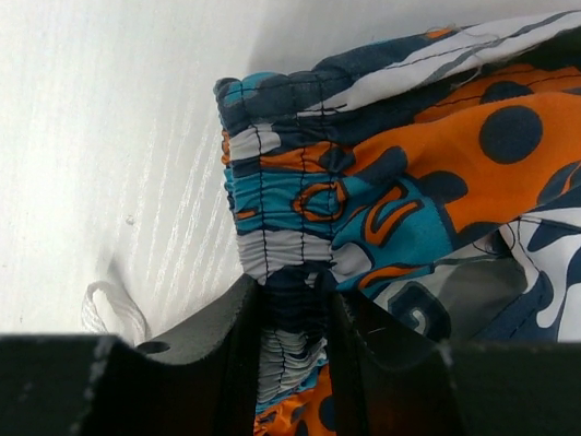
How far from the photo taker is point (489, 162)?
0.426ft

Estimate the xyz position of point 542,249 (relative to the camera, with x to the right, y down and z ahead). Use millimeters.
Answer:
(87, 11, 146)

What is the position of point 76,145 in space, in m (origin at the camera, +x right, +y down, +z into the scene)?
(-0.081, -0.027, 0.162)

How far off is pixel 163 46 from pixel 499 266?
0.476ft

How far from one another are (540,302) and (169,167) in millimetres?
142

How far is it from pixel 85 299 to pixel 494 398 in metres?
0.175

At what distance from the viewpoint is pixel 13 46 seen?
0.156m

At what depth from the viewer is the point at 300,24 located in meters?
0.137

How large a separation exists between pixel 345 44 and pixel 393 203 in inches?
2.05

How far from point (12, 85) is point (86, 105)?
3.0cm

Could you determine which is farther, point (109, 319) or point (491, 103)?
point (109, 319)

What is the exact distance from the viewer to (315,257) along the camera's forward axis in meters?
0.134

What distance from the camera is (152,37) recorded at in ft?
0.482

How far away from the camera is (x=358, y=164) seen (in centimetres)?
13.1

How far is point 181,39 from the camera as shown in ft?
0.477

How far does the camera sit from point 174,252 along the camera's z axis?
165mm

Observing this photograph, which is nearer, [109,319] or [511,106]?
[511,106]

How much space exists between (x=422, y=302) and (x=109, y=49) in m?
0.144

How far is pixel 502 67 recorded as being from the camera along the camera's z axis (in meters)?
0.138

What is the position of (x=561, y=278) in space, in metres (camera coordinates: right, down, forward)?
(0.094, 0.021, 0.146)
